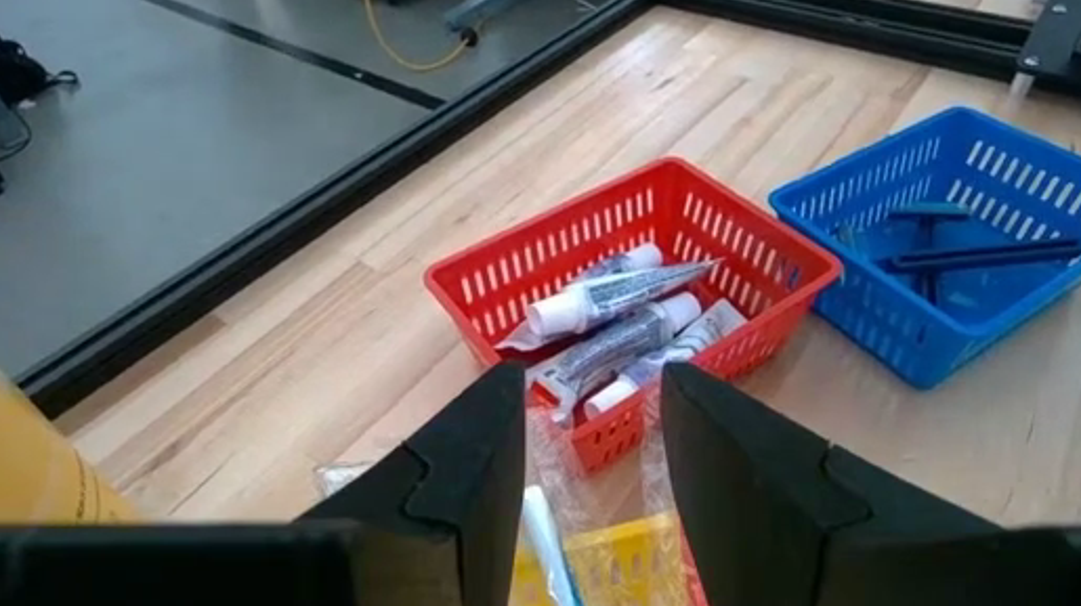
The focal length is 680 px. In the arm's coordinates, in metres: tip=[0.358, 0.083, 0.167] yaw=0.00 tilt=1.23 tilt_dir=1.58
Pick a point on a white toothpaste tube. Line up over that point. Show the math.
White toothpaste tube: pixel (582, 368)
Where the gripper would land: below the image
Gap right in the image ≈ 0.007 m
Gap up in the image ≈ 0.133 m
Image right, in the arm's axes = (cos(yaw), sin(yaw)) = (cos(0.00), sin(0.00)) = (1.000, 0.000)
Image up, in the arm's axes = (-sin(yaw), cos(yaw)) = (0.000, 1.000)
Move = gap right × image right + gap up × image up = 0.007 × (1.000, 0.000) + 0.133 × (0.000, 1.000) = (0.007, 0.133) m
New position = tip + move = (0.358, 0.083) + (0.007, 0.133) = (0.365, 0.216) m
Distance to move = √(0.007² + 0.133²) = 0.133 m
Lined up already (within 0.02 m)? 0.133 ≥ 0.02, so no
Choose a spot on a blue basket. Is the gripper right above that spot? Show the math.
Blue basket: pixel (1040, 191)
Where the gripper would land: below the image
Gap right in the image ≈ 0.249 m
Gap up in the image ≈ 0.226 m
Image right, in the arm's axes = (cos(yaw), sin(yaw)) = (cos(0.00), sin(0.00)) = (1.000, 0.000)
Image up, in the arm's axes = (-sin(yaw), cos(yaw)) = (0.000, 1.000)
Move = gap right × image right + gap up × image up = 0.249 × (1.000, 0.000) + 0.226 × (0.000, 1.000) = (0.249, 0.226) m
New position = tip + move = (0.358, 0.083) + (0.249, 0.226) = (0.607, 0.309) m
Distance to move = √(0.249² + 0.226²) = 0.336 m
Lined up (within 0.02 m)? 0.336 ≥ 0.02, so no
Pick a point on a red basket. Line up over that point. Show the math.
Red basket: pixel (666, 206)
Where the gripper would land: below the image
Gap right in the image ≈ 0.056 m
Gap up in the image ≈ 0.229 m
Image right, in the arm's axes = (cos(yaw), sin(yaw)) = (cos(0.00), sin(0.00)) = (1.000, 0.000)
Image up, in the arm's axes = (-sin(yaw), cos(yaw)) = (0.000, 1.000)
Move = gap right × image right + gap up × image up = 0.056 × (1.000, 0.000) + 0.229 × (0.000, 1.000) = (0.056, 0.229) m
New position = tip + move = (0.358, 0.083) + (0.056, 0.229) = (0.414, 0.312) m
Distance to move = √(0.056² + 0.229²) = 0.236 m
Lined up already (within 0.02 m)? 0.236 ≥ 0.02, so no
